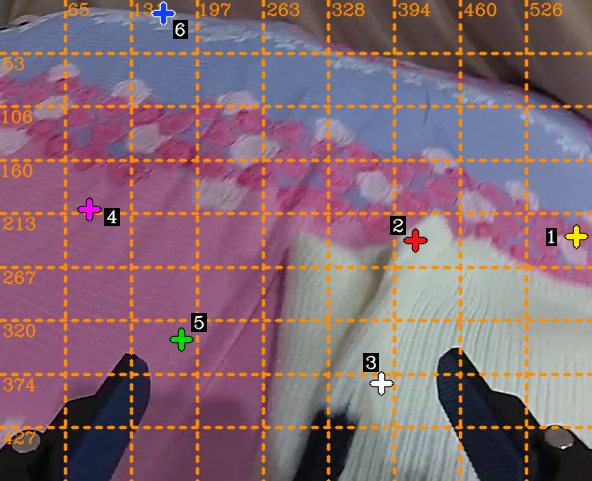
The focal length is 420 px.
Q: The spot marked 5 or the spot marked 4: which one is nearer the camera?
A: the spot marked 5
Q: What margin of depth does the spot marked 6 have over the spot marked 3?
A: 11.3 in
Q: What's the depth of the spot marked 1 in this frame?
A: 13.3 in
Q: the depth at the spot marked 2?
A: 9.1 in
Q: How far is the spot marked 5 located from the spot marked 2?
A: 5.5 in
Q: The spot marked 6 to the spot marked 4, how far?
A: 13.3 in
